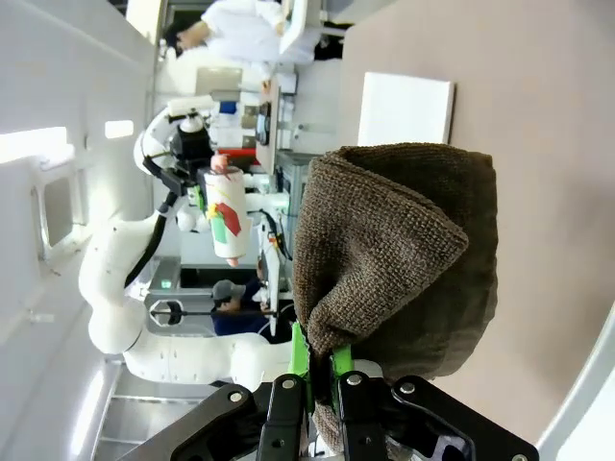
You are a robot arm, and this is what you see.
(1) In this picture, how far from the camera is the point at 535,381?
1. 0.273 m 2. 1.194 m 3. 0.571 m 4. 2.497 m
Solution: 1
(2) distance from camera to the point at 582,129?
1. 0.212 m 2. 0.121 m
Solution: 1
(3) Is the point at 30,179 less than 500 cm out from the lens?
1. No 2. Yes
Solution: 2
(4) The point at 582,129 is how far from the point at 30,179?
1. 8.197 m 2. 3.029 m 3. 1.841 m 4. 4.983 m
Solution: 2
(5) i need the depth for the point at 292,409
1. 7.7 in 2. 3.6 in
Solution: 2
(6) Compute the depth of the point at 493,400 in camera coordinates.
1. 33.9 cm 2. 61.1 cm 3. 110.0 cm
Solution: 1
